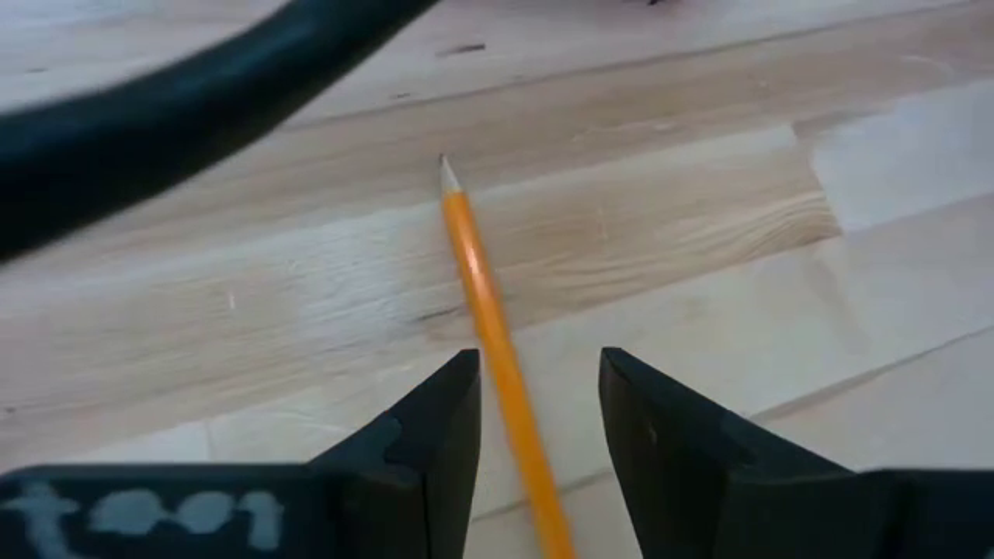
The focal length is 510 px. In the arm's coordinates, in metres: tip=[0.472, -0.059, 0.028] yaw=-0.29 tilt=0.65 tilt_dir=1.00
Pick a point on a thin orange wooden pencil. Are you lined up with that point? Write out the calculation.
Thin orange wooden pencil: at (494, 342)
Where the gripper would land if lowered straight down: (517, 382)
Offset right in the picture ~ -0.005 m
Offset up in the picture ~ 0.011 m
Picture right, in the arm's axes = (cos(yaw), sin(yaw)) = (cos(-0.29), sin(-0.29)) = (0.958, -0.286)
Picture up, in the arm's axes = (-sin(yaw), cos(yaw)) = (0.286, 0.958)
Move = offset right * picture right + offset up * picture up = -0.005 * (0.958, -0.286) + 0.011 * (0.286, 0.958) = (-0.002, 0.012) m
Target = tip + move = (0.472, -0.059) + (-0.002, 0.012) = (0.470, -0.047) m
Distance to move = sqrt((-0.002)**2 + 0.012**2) = 0.012 m
Lined up (within 0.02 m)? 0.012 < 0.02, so yes
